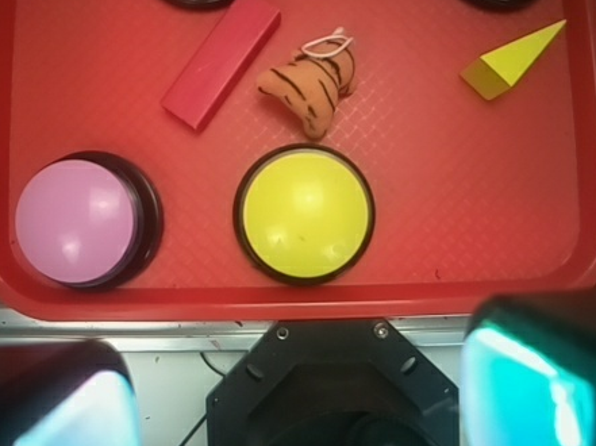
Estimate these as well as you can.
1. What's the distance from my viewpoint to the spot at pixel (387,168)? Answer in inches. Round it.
As far as I can tell, the spot at pixel (387,168) is 11 inches from the camera.
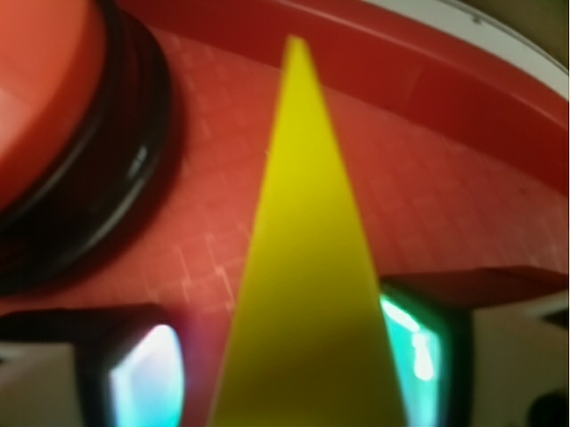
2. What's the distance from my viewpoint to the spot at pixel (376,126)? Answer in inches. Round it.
As far as I can tell, the spot at pixel (376,126) is 3 inches from the camera.
